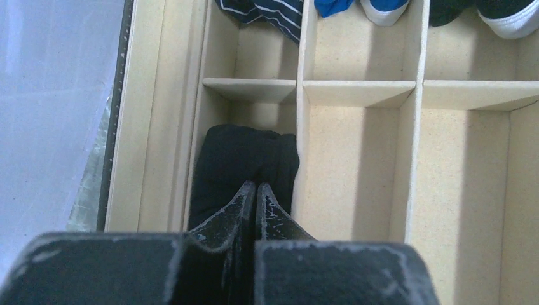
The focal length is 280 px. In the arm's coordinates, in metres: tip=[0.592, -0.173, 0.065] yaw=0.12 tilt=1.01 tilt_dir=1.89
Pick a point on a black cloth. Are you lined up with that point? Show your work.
Black cloth: at (246, 154)
Going straight down, the gripper lands at: (277, 185)
Offset right in the picture: about -0.005 m
Offset up in the picture: about 0.017 m
Picture right, in the arm's axes = (cos(yaw), sin(yaw)) = (cos(0.12), sin(0.12)) = (0.993, 0.120)
Picture up, in the arm's axes = (-sin(yaw), cos(yaw)) = (-0.120, 0.993)
Move = offset right * picture right + offset up * picture up = -0.005 * (0.993, 0.120) + 0.017 * (-0.120, 0.993) = (-0.007, 0.016) m
Goal = tip + move = (0.592, -0.173) + (-0.007, 0.016) = (0.585, -0.157) m
Length of the move = sqrt((-0.007)^2 + 0.016^2) = 0.017 m
Lined up (within 0.02 m)? 0.017 < 0.02, so yes
